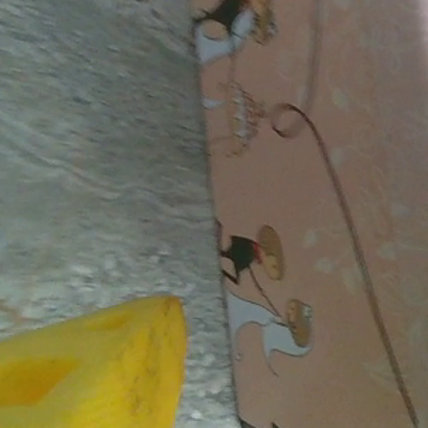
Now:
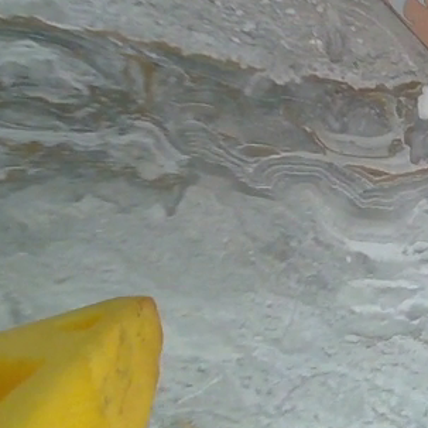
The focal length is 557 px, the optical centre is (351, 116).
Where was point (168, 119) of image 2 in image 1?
out of view
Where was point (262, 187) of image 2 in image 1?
out of view
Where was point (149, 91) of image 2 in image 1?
out of view
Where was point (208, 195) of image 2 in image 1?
out of view
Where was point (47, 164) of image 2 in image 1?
out of view
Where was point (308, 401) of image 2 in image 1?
out of view
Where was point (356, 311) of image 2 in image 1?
out of view
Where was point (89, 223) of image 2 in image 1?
out of view
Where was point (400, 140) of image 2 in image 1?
out of view
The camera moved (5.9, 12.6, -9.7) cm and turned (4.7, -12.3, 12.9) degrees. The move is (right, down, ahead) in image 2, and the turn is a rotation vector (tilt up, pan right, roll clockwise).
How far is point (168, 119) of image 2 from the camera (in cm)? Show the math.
Match in image 1: out of view, so can't triangulate
Depth by eye ≈ 21.2 cm
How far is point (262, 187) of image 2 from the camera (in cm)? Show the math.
Match in image 1: out of view, so can't triangulate
Depth by eye ≈ 22.0 cm
